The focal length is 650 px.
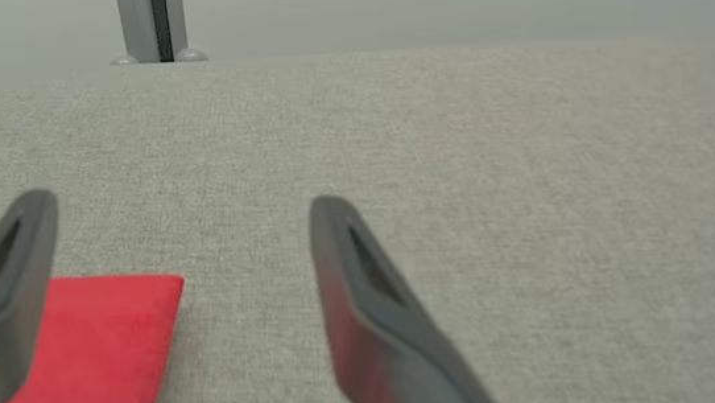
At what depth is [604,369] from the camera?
0.684 ft

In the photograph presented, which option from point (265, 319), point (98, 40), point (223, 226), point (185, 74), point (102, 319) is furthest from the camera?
point (98, 40)

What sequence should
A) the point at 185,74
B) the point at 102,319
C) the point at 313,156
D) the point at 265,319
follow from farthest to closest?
1. the point at 185,74
2. the point at 313,156
3. the point at 265,319
4. the point at 102,319

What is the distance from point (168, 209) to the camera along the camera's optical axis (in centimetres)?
25.7

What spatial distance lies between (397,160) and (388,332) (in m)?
0.212

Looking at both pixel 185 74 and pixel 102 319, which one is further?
pixel 185 74

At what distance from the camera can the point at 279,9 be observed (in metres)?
0.680

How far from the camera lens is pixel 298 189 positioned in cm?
27.1

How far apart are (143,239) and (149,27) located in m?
0.500

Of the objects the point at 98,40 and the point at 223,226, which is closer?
the point at 223,226

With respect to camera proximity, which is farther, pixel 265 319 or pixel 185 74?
pixel 185 74

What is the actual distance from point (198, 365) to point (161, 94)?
201 millimetres

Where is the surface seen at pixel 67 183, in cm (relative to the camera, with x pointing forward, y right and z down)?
(27.2, -12.8, -0.8)

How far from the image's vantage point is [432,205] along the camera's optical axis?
267 millimetres

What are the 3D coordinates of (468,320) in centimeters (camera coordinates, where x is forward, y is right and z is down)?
(21.9, 3.3, 3.7)

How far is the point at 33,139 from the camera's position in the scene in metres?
0.304

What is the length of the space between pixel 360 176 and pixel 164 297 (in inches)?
4.52

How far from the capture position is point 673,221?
266 mm

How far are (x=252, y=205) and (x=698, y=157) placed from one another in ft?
0.604

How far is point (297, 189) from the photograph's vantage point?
271 mm

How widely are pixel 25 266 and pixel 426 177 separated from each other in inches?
8.44

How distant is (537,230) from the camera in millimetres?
257

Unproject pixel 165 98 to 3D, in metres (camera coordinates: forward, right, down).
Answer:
(0.346, -0.104, -0.057)
